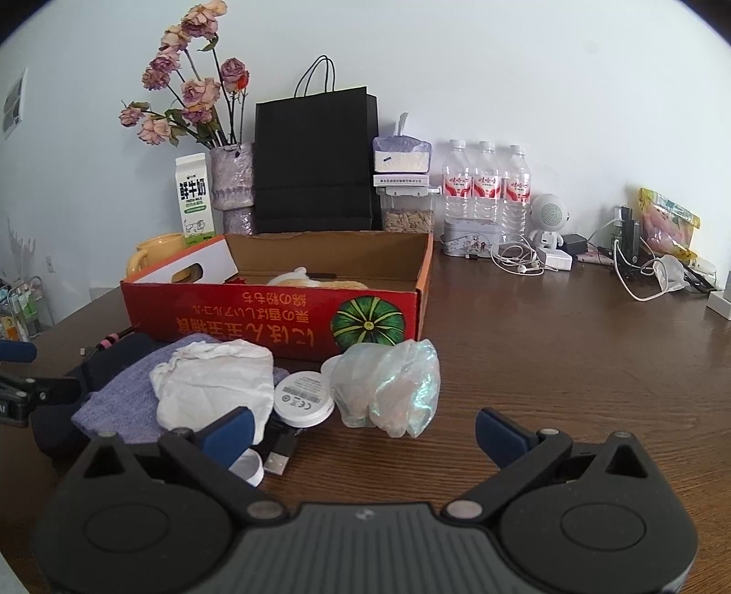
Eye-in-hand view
whats closer to the camera the crumpled white cloth at pixel 215,384 or the open red cardboard box at pixel 273,316
the crumpled white cloth
For the spot at pixel 187,275 and the purple woven bag at pixel 123,402, whose distance to the camera is larger?
the spot at pixel 187,275
Checking: how far is the spot at pixel 75,355 from my camera right now in m?
0.311 meters
What is the direct line distance between the crumpled white cloth at pixel 215,384 and the shiny plastic bag at pixel 389,389 in m?
0.101 meters
Find the depth of the shiny plastic bag at pixel 389,389. I need it in m.
0.183 meters
Depth to the spot at pixel 494,104, please. I need it in m.
0.570 meters
